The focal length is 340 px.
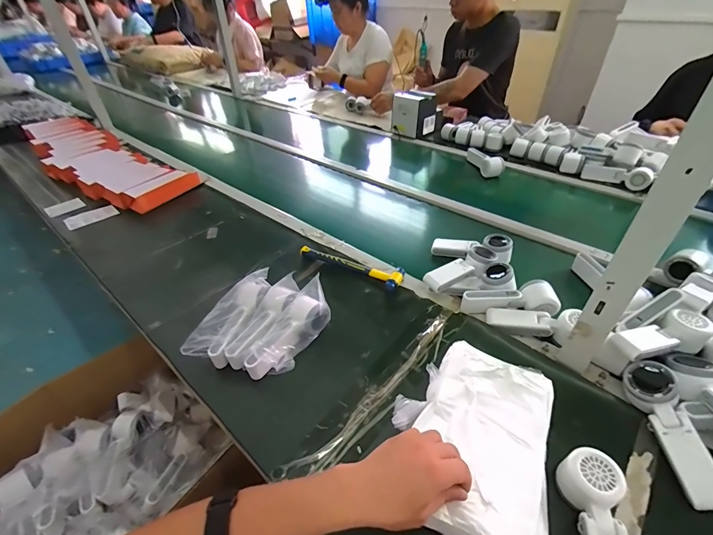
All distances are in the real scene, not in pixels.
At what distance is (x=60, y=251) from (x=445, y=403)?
2636 mm

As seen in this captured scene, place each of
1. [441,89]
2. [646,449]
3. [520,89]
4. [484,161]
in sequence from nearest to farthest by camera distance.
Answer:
1. [646,449]
2. [484,161]
3. [441,89]
4. [520,89]

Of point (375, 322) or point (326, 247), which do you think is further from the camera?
point (326, 247)

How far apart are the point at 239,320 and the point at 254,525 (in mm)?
330

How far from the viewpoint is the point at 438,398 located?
468 mm

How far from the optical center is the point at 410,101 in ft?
4.091

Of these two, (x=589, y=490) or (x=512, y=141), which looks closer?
(x=589, y=490)

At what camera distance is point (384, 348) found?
598 mm

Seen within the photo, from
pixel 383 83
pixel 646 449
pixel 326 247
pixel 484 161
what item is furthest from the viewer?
pixel 383 83

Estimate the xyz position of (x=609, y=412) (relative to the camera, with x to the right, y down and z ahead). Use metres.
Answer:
(0.360, 0.206, 0.488)

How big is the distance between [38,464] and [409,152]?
4.540 feet

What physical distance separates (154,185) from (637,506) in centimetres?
124.1

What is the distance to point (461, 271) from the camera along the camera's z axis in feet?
2.216

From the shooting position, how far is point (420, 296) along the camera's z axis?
68.2 cm

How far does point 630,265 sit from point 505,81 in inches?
56.05

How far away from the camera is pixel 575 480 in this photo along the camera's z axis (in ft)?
1.287

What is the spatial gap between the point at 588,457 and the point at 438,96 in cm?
135.0

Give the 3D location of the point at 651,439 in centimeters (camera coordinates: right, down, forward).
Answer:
(39.3, 22.9, 45.6)

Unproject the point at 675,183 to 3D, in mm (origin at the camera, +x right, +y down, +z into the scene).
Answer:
(317, -84, 342)

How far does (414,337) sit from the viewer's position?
0.606 meters

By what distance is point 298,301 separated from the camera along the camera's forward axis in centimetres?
60.3

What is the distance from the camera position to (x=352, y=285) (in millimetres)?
715

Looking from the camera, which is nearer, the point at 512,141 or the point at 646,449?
the point at 646,449
